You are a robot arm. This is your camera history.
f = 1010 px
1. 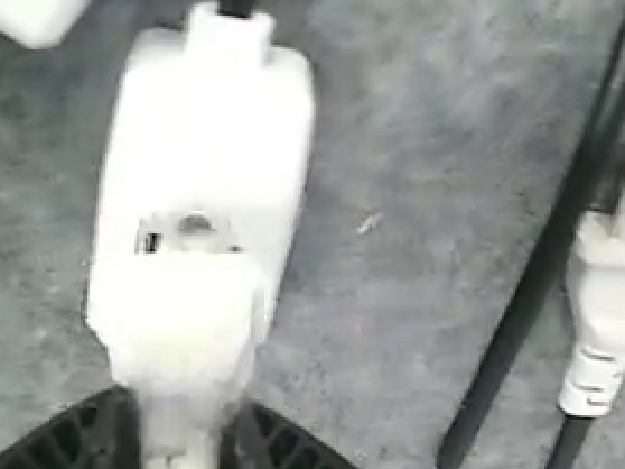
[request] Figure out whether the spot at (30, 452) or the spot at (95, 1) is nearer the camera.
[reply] the spot at (30, 452)
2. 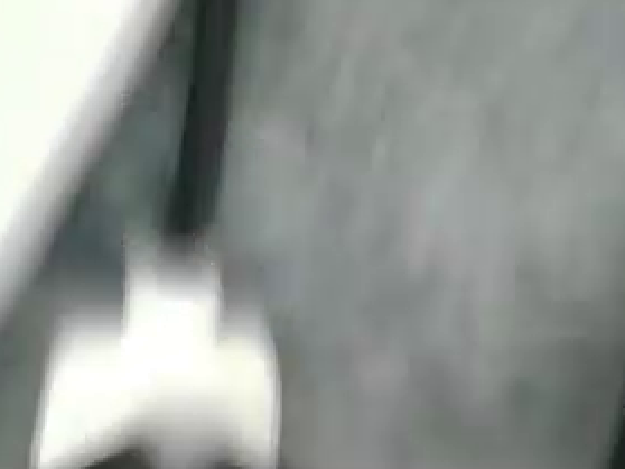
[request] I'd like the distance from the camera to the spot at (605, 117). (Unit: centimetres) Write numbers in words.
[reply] twelve centimetres
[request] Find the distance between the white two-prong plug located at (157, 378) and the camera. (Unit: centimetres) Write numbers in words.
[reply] twelve centimetres
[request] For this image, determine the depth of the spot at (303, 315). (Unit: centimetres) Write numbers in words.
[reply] twelve centimetres
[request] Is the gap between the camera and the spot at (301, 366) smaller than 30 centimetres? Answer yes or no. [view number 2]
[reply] yes
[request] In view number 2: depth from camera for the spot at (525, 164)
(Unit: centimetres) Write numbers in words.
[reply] twelve centimetres
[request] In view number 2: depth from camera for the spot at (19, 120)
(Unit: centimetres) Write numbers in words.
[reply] nine centimetres
